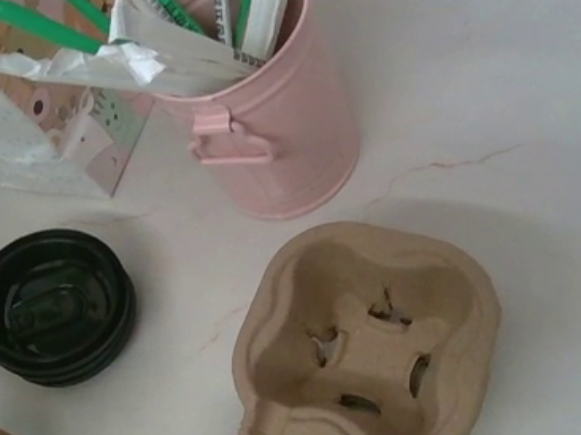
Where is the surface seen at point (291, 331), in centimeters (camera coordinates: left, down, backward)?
(0.0, 5.3, -28.9)

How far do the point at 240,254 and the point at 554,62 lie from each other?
21.2 cm

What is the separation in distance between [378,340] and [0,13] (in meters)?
0.228

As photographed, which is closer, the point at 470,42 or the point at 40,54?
the point at 40,54

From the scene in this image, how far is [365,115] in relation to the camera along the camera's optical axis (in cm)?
39.8

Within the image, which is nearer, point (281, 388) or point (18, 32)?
point (281, 388)

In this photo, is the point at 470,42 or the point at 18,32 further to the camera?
the point at 470,42

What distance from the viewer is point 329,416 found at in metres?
0.256

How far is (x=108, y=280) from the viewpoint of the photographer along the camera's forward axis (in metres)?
0.362

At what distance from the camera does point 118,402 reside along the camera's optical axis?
0.352 metres

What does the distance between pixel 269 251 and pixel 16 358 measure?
0.155 metres

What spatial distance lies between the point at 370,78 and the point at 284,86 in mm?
129

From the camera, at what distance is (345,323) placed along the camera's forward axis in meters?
0.313

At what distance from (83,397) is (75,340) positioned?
0.038m

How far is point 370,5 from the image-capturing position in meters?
0.442

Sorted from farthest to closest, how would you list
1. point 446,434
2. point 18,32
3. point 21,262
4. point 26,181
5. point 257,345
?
1. point 26,181
2. point 21,262
3. point 18,32
4. point 257,345
5. point 446,434

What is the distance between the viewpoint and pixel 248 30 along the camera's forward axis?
0.334 meters

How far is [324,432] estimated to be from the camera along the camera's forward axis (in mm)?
250

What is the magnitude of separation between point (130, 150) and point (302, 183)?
0.154 meters

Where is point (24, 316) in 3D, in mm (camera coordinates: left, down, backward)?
(159, 59, -359)

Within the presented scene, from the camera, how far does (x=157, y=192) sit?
421 mm

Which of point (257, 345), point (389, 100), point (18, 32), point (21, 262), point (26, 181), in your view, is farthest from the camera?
point (26, 181)

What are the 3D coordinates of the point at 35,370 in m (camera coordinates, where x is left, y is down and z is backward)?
(0.140, 0.084, -0.328)
